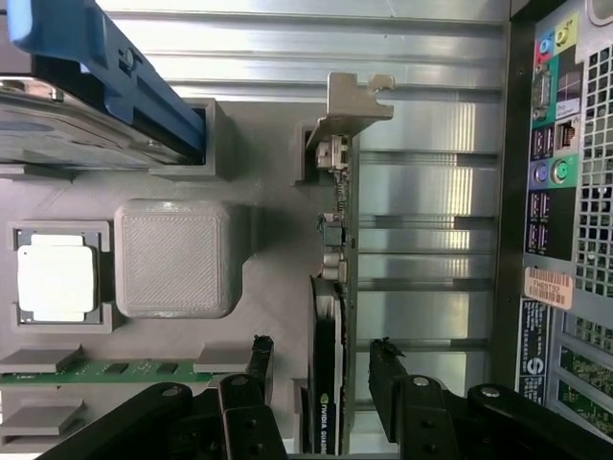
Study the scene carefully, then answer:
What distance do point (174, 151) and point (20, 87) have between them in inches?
3.19

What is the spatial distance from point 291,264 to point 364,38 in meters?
0.145

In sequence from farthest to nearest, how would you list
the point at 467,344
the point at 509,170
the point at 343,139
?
the point at 467,344 > the point at 509,170 > the point at 343,139

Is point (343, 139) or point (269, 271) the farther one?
point (269, 271)

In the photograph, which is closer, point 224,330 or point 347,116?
point 347,116

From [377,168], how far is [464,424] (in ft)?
0.548

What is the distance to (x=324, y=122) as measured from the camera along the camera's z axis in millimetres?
115

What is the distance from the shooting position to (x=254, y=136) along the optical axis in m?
0.224

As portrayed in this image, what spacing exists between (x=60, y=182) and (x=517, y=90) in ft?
0.890

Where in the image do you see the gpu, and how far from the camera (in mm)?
(342, 230), 159 mm

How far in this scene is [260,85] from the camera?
22.8 centimetres

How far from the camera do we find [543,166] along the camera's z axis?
207 mm

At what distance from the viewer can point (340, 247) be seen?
0.523 feet

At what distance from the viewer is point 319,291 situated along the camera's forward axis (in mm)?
163

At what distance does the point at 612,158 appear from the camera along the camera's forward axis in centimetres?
16.2

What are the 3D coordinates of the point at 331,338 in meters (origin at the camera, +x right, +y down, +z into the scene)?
(0.011, 0.043, 0.156)

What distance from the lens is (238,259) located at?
0.095 meters

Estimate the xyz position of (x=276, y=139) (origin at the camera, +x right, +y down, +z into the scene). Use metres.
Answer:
(-0.018, -0.057, 0.225)
